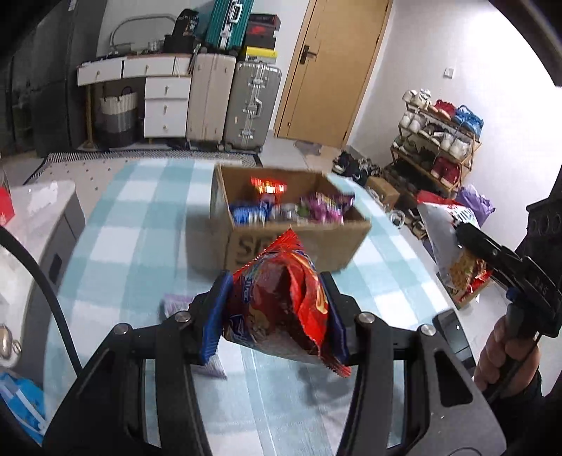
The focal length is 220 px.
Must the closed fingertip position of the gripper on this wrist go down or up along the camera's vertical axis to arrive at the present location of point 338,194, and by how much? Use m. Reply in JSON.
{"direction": "up", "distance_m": 0.079}

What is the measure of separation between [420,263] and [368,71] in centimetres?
247.1

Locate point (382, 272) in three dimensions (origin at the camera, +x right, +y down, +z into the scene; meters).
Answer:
(0.211, 0.104, 0.380)

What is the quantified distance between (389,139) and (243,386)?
2356 mm

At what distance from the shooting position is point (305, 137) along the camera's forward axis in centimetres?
235.6

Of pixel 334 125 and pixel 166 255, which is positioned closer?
pixel 166 255

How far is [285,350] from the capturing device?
0.264ft

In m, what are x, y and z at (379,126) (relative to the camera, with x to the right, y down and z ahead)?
(1.154, -1.033, 2.029)

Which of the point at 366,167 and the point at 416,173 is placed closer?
the point at 416,173

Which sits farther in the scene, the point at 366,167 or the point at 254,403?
the point at 366,167

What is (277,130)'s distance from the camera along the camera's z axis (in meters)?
2.226

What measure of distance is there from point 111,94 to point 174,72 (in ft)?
2.140

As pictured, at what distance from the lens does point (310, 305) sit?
7.8cm

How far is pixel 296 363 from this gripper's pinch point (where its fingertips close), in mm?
170

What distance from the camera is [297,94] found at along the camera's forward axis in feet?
6.511

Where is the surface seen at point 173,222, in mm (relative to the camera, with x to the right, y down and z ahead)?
(-179, 5, 352)

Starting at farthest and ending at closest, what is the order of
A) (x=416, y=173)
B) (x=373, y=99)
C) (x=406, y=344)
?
(x=373, y=99)
(x=416, y=173)
(x=406, y=344)

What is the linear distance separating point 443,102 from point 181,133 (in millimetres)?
2101

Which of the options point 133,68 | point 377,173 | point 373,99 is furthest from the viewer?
point 373,99

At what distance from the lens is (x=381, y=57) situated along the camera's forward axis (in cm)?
178.5

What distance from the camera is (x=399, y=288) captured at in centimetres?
35.5

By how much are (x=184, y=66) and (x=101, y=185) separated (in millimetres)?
1012

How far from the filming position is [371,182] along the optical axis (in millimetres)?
1543

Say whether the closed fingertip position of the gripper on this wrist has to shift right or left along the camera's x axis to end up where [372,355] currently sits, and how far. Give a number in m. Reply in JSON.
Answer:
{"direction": "right", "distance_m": 0.031}

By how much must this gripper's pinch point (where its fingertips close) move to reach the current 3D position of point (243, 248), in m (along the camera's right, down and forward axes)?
(-0.036, -0.002, 0.111)

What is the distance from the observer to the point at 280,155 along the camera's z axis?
6.107 feet

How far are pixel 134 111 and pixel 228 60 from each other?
855 mm
